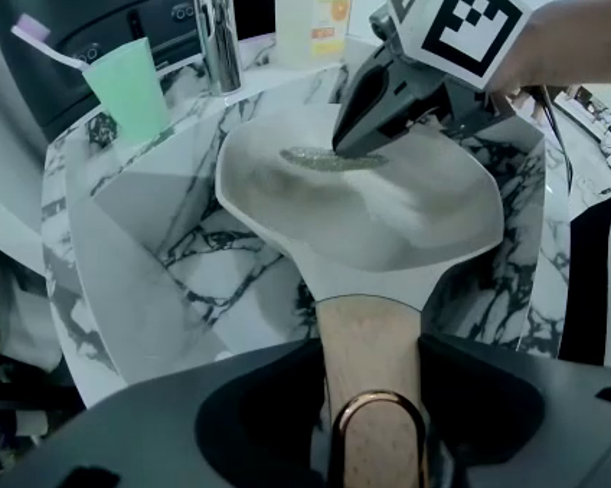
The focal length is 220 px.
[request] Tell me which of the spot at 201,251 and the pan handle at 366,360 sits nearer to the lens.
[reply] The pan handle at 366,360.
[request] How far away does the spot at 565,262 sit from the point where this was shot in centimeters?
[reply] 7.7 cm.
[request] For the spot at 350,337 and the spot at 267,127, which is farther from the camera?
[reply] The spot at 267,127.
[request] Give the range difference of the spot at 392,150 relative to the spot at 463,150. I need it in centimeters.
[reply] 8.2 cm.
[request] Depth to the spot at 284,71, please. I need it in centimeters.
[reply] 27.7 cm.
[request] Length of the straight line joining the spot at 565,262 and the pan handle at 366,360 in centimeters?
[reply] 14.2 cm.
